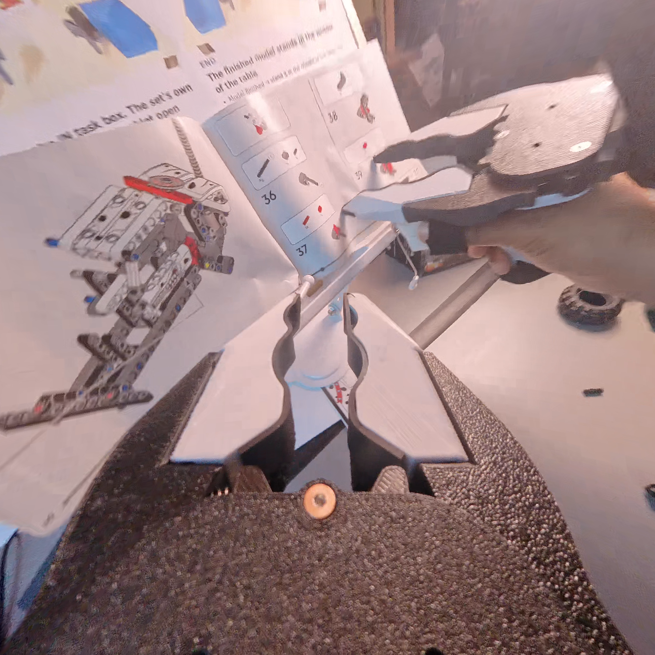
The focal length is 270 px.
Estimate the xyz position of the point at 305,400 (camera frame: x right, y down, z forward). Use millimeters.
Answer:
(-27, 91, 343)

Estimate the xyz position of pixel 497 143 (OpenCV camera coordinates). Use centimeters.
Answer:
(9.8, -10.7, 15.9)

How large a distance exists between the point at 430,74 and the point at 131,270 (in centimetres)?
54.7

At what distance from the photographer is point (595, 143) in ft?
0.414

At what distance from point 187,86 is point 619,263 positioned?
0.273m

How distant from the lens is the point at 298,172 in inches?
7.99

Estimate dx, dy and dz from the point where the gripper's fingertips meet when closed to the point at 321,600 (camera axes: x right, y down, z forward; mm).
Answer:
(-1, 55, -112)

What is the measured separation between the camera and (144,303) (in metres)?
0.148

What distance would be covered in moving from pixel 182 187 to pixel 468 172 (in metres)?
0.168

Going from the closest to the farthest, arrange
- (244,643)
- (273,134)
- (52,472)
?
(244,643) < (52,472) < (273,134)

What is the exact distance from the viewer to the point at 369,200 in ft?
0.671

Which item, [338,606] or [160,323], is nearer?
[338,606]

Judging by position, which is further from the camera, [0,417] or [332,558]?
[0,417]

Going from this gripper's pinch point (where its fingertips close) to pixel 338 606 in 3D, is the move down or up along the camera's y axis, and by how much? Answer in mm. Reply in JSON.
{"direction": "down", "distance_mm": 55}

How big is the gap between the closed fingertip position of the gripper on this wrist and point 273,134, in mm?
127

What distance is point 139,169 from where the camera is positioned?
141mm

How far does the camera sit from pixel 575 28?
35.7cm

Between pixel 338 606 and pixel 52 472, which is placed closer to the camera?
pixel 338 606

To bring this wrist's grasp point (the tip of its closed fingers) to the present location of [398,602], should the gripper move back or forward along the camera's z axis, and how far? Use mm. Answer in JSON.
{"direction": "back", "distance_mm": 112}

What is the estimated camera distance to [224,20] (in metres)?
0.171

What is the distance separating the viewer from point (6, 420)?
0.109 meters

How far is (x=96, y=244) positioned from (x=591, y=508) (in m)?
0.392

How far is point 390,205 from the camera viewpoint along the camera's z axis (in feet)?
0.623

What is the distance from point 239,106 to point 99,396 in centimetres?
18.5

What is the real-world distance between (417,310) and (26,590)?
51.7cm

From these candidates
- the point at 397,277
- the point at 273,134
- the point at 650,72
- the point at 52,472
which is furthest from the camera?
the point at 397,277

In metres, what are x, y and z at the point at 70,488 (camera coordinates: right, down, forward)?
(-0.120, 0.075, 0.128)
